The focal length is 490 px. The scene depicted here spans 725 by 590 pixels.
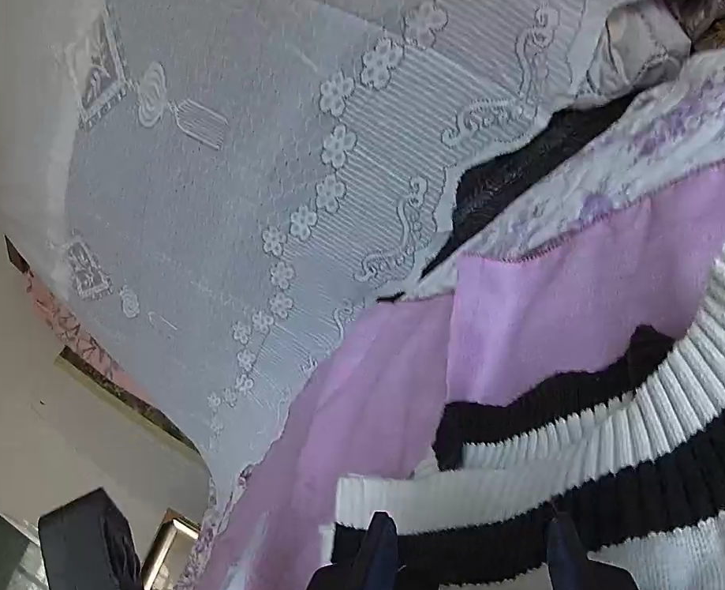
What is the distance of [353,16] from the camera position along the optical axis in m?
0.41

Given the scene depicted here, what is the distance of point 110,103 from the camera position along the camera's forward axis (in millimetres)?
603

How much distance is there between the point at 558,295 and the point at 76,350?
5.991 ft

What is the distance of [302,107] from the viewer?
1.642 feet

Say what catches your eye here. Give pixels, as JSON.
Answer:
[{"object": "lace-covered cushion", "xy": [281, 102]}]

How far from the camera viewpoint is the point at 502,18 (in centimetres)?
34.9

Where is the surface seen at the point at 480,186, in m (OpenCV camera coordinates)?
(0.115, -0.113, 0.478)

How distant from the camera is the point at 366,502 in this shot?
9.27 inches

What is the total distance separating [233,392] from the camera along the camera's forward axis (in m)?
0.90

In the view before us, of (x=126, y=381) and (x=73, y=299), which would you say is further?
(x=126, y=381)

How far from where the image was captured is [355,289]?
0.64 m

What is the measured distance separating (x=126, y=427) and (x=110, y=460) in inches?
5.47

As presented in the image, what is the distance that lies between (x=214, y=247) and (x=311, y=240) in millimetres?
174

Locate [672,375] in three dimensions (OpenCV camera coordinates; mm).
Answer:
(96, 22, 127)

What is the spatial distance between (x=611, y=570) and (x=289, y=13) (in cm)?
51.3

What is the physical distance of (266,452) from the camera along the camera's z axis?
871 millimetres

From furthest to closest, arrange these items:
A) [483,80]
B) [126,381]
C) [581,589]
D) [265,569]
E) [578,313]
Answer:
1. [126,381]
2. [483,80]
3. [265,569]
4. [578,313]
5. [581,589]

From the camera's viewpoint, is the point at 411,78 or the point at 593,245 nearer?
the point at 593,245
